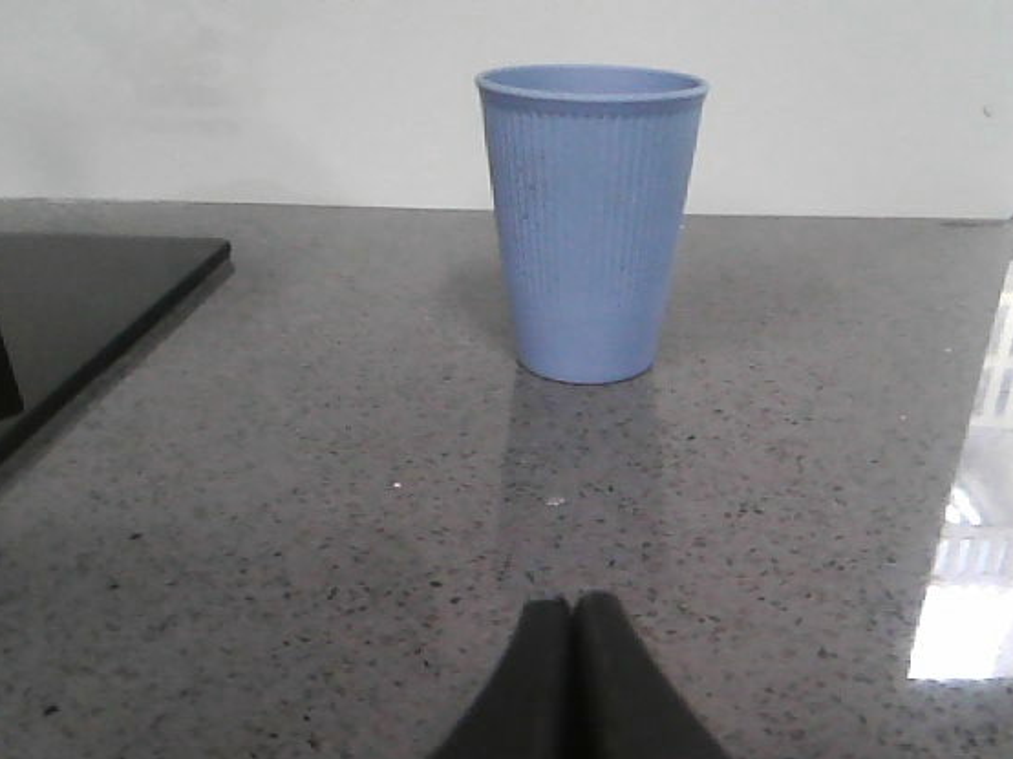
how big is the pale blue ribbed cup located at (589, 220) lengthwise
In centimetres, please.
Approx. 12.1 centimeters

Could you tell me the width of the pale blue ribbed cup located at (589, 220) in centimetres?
Approx. 6.7 centimeters

